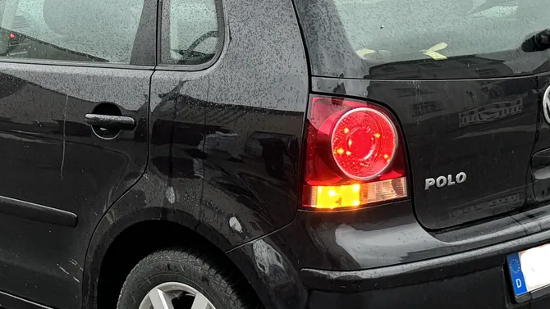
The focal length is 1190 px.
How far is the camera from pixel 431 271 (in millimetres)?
3141

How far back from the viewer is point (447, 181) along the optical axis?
3244 mm

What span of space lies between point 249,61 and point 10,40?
103cm

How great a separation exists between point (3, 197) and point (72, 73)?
0.51 metres

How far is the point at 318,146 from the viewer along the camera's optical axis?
10.1 feet

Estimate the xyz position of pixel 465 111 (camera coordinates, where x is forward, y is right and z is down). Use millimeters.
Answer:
(3264, 505, -117)

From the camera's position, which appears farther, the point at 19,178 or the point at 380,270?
the point at 19,178

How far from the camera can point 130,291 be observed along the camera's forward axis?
3516 millimetres

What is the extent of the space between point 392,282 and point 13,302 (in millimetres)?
1454

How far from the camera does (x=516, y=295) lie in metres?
3.33

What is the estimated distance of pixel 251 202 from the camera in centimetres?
317

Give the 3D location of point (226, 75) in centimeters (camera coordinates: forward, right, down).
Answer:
(325, -13, -22)

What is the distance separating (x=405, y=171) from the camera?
317 cm

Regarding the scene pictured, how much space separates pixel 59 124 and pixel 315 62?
35.5 inches

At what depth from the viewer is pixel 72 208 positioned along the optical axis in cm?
361

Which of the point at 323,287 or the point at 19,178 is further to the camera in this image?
the point at 19,178

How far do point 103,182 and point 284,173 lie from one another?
66cm

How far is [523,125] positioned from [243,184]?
0.81 m

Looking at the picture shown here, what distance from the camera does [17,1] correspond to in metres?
3.89

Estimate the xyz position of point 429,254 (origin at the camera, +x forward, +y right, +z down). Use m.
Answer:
(3.16, 0.40, 0.26)
